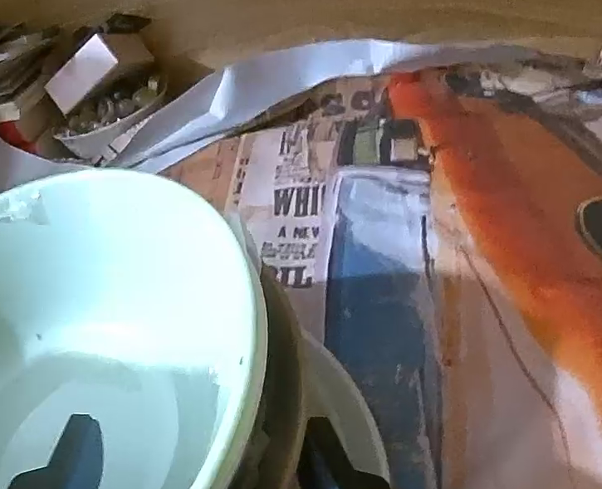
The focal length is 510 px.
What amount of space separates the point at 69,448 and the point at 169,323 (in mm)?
60

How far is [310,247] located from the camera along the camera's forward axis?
0.920 ft

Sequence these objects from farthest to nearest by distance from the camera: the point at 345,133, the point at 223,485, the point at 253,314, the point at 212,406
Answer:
1. the point at 345,133
2. the point at 212,406
3. the point at 253,314
4. the point at 223,485

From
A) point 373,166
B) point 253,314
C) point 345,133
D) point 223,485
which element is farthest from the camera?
point 345,133

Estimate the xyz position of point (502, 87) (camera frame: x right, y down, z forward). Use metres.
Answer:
(0.181, -0.139, 0.413)

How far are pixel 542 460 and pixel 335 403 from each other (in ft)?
0.25

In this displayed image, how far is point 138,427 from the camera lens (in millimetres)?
136

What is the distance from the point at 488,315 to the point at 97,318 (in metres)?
0.16

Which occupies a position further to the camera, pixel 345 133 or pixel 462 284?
pixel 345 133

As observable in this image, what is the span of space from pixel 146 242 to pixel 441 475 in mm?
123

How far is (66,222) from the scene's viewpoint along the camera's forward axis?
0.505 feet

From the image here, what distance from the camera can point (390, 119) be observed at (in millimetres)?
376

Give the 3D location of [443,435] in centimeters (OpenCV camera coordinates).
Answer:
(5.4, 6.6, 17.1)

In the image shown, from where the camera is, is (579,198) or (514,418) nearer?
(514,418)

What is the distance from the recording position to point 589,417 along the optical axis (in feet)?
0.52

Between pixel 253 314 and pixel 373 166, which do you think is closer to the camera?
pixel 253 314

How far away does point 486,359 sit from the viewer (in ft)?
0.64

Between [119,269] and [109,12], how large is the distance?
363 millimetres

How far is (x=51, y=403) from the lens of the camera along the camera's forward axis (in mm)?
147

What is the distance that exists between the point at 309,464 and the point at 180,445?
1.74 inches

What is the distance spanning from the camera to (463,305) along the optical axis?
224 millimetres

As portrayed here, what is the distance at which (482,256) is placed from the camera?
249 millimetres

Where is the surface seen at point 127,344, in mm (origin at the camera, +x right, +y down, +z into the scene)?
(-55, 31, 154)
